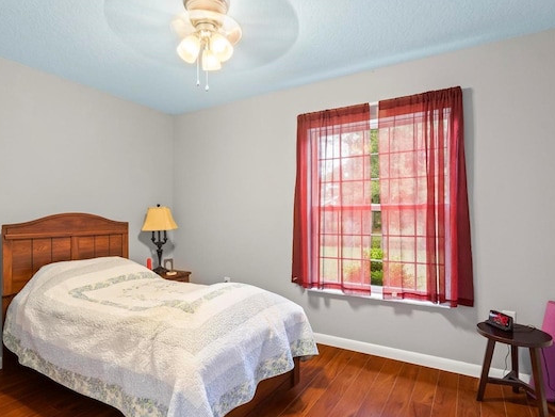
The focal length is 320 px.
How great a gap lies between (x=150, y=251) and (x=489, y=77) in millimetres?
3739

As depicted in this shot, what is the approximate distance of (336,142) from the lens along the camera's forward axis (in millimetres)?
3024

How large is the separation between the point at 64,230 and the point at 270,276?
2.01 metres

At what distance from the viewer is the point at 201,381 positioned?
1.47m

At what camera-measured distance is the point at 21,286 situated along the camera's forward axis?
8.34ft

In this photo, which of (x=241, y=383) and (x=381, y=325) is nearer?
(x=241, y=383)

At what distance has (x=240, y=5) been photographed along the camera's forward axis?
1.94 meters

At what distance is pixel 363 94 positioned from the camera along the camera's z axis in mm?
2954

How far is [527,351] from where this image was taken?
7.64 feet

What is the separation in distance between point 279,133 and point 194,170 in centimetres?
127

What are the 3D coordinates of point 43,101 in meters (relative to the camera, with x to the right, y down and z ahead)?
(-2.12, -0.96, 2.85)

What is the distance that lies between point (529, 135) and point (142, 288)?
3114 millimetres

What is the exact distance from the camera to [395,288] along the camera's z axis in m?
2.76

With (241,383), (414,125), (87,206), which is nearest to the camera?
(241,383)

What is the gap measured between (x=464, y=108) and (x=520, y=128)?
40cm

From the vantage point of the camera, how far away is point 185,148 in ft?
13.4

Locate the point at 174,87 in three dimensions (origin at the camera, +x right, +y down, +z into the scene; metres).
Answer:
(-1.05, -1.22, 3.22)

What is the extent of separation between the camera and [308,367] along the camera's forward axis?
266 cm

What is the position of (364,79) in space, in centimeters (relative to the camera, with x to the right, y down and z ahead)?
(79, -117, 295)

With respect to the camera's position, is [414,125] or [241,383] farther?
[414,125]

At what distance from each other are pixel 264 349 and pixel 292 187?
173 centimetres

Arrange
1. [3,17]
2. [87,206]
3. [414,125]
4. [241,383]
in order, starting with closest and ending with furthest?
[241,383]
[3,17]
[414,125]
[87,206]

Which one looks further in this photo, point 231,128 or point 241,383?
point 231,128
